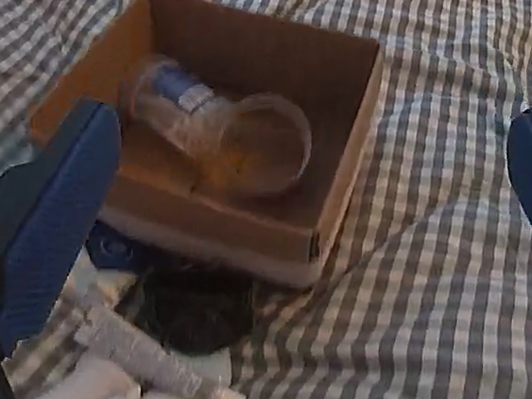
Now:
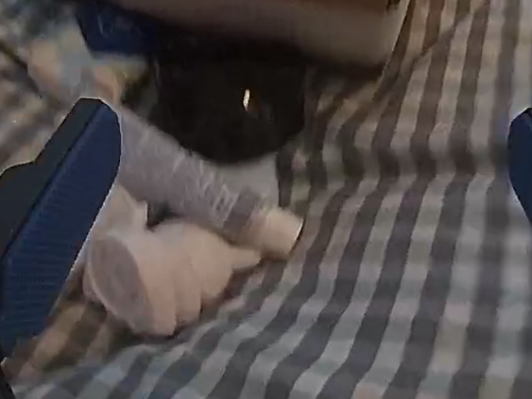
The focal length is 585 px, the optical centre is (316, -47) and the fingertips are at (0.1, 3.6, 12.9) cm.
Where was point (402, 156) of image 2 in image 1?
[318, 358]
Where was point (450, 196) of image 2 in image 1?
[347, 388]
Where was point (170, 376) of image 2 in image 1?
out of view
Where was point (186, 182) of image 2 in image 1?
[166, 370]
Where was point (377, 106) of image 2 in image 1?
[306, 316]
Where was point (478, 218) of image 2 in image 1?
out of view
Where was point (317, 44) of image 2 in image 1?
[261, 273]
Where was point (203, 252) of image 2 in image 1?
out of view
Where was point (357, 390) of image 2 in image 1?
out of view
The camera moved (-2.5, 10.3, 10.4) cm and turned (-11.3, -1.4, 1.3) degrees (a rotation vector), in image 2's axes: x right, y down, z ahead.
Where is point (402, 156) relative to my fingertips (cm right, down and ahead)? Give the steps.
Match in image 1: (318, 358)
Lens distortion: large, but it mostly cancels out here
Without the rotation = (318, 358) rotated by (11.3, 1.4, -1.3) degrees = (338, 206)
Disparity in x = 338 - 402 = -64 px
Pixels from centre = 338 - 316 = 22 px
Depth = (focal length * move right - pixels from centre * move ahead) / disparity = (585 * (-2.5) - 22 * 10.4) / (-64) = (-1462.5 - 228.8) / (-64) = -1691.3 / (-64) = 26.4 cm
Right of the camera: about 4.1 cm
Down from the camera: about 9.7 cm
Offset = (right, down, depth) - fingertips = (4.1, 9.7, 26.4) - (0.1, 3.6, 12.9) = (4.0, 6.1, 13.5) cm
Between the fingers? no
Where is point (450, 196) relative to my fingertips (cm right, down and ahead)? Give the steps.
Match in image 1: (347, 388)
Lens distortion: large, but it mostly cancels out here
Without the rotation = (347, 388) rotated by (11.3, 1.4, -1.3) degrees = (365, 230)
Disparity in x = 365 - 450 = -85 px
Pixels from centre = 365 - 316 = 49 px
Depth = (focal length * move right - pixels from centre * move ahead) / disparity = (585 * (-2.5) - 49 * 10.4) / (-85) = (-1462.5 - 509.6) / (-85) = -1972.1 / (-85) = 23.2 cm
Right of the camera: about 5.8 cm
Down from the camera: about 10.5 cm
Offset = (right, down, depth) - fingertips = (5.8, 10.5, 23.2) - (0.1, 3.6, 12.9) = (5.7, 6.9, 10.3) cm
Between the fingers? no
